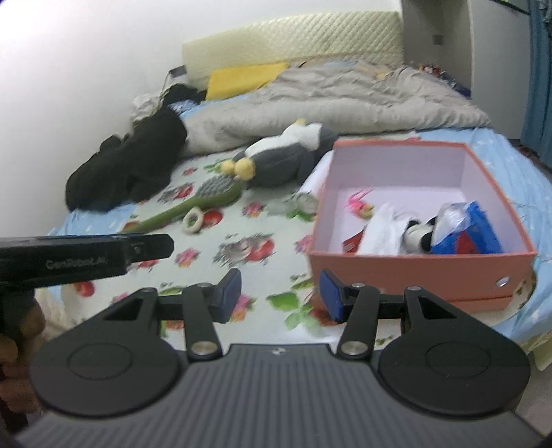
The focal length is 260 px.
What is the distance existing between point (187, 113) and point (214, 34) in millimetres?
804

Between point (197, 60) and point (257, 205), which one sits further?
point (197, 60)

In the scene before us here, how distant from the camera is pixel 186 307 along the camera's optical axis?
0.251 feet

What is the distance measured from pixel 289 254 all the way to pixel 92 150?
5.521 feet

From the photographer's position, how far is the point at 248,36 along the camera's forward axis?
1.683m

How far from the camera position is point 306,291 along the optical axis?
390 mm

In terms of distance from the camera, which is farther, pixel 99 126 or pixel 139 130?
pixel 99 126

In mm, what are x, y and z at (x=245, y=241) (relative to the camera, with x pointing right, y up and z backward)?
(-70, -58, -514)

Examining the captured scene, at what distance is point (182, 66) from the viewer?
189.1cm

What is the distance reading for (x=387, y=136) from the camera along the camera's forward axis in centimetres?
77.0

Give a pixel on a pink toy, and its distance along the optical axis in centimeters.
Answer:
(361,205), 50.1 centimeters

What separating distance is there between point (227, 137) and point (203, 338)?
89.2cm

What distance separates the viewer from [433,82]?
1.004m

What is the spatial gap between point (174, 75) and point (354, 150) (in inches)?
83.49

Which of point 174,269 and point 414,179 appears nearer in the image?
point 174,269

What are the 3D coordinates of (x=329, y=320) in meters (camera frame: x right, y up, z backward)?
(0.070, -0.154, -0.340)

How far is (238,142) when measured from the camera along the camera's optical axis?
0.889 metres

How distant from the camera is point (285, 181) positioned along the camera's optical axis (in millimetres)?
623
